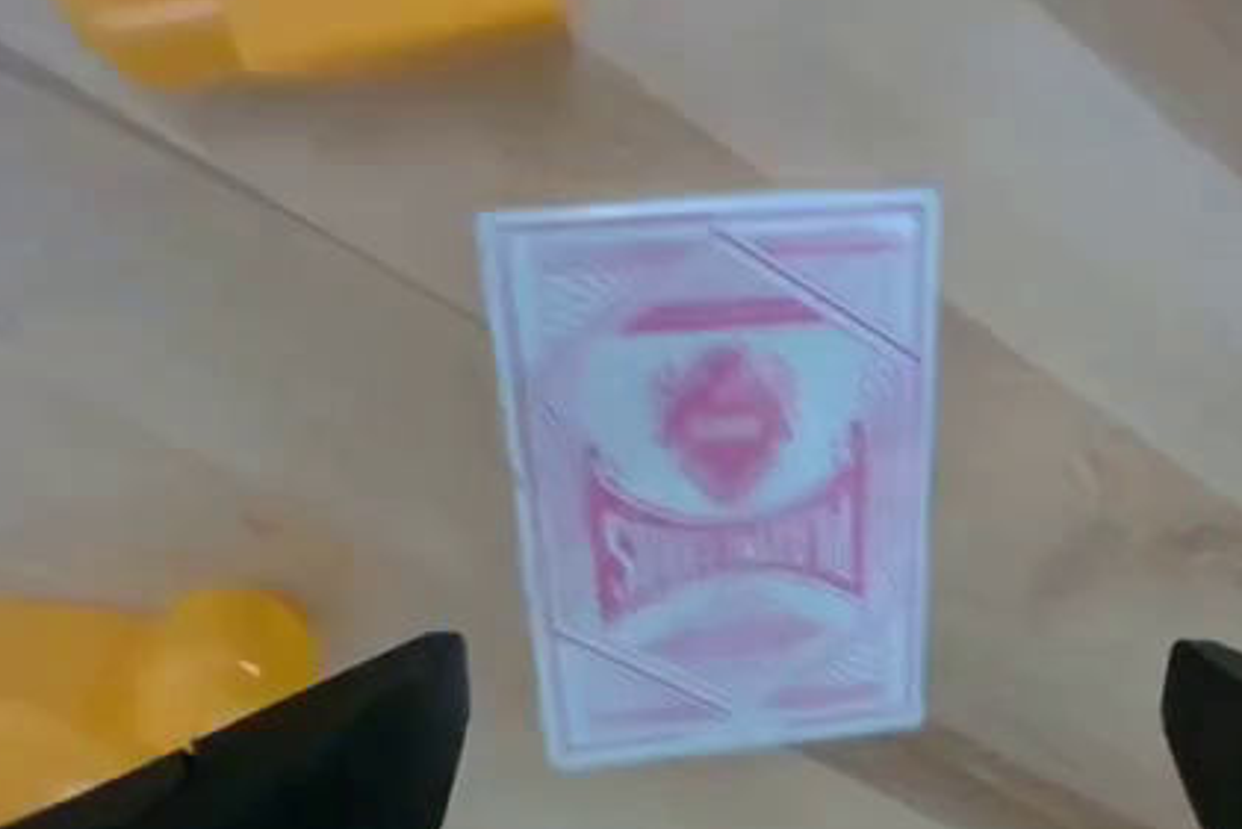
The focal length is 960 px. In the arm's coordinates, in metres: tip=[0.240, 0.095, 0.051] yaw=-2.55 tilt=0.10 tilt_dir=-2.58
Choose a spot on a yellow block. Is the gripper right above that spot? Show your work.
Yellow block: at (39, 712)
Going straight down, the gripper lands at: (772, 528)
Gap right in the picture: about -0.107 m
Gap up in the picture: about -0.019 m
Picture right, in the arm's axes = (cos(yaw), sin(yaw)) = (cos(-2.55), sin(-2.55)) = (-0.830, -0.558)
Picture up, in the arm's axes = (-sin(yaw), cos(yaw)) = (0.558, -0.830)
Move = gap right * picture right + gap up * picture up = -0.107 * (-0.830, -0.558) + (-0.019) * (0.558, -0.830) = (0.078, 0.075) m
Target = tip + move = (0.240, 0.095) + (0.078, 0.075) = (0.318, 0.170) m
Length of the move = sqrt(0.078^2 + 0.075^2) = 0.108 m
Lined up (within 0.02 m)? 0.108 >= 0.02, so no
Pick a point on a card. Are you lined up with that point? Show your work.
Card: at (709, 470)
Going straight down, the gripper lands at: (772, 528)
Gap right in the picture: about -0.009 m
Gap up in the picture: about 0.010 m
Picture right, in the arm's axes = (cos(yaw), sin(yaw)) = (cos(-2.55), sin(-2.55)) = (-0.830, -0.558)
Picture up, in the arm's axes = (-sin(yaw), cos(yaw)) = (0.558, -0.830)
Move = gap right * picture right + gap up * picture up = -0.009 * (-0.830, -0.558) + 0.010 * (0.558, -0.830) = (0.013, -0.003) m
Target = tip + move = (0.240, 0.095) + (0.013, -0.003) = (0.253, 0.092) m
Length of the move = sqrt(0.013^2 + (-0.003)^2) = 0.013 m
Lined up (within 0.02 m)? 0.013 < 0.02, so yes
